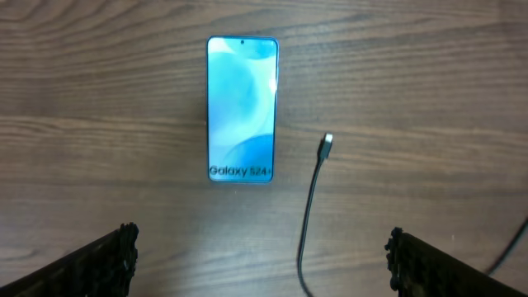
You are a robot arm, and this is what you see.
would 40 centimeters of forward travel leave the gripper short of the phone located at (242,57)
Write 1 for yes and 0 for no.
0
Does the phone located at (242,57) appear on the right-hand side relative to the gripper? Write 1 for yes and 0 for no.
0
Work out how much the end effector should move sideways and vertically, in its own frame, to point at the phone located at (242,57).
2.2 centimeters left, 3.5 centimeters up
